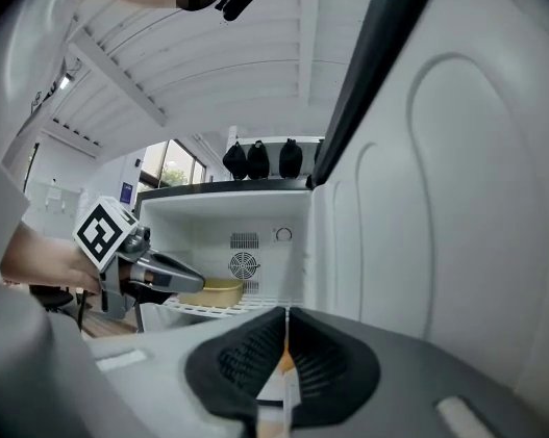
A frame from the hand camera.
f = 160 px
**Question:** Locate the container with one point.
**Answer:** (214, 291)

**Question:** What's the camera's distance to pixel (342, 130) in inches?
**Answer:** 4.3 inches

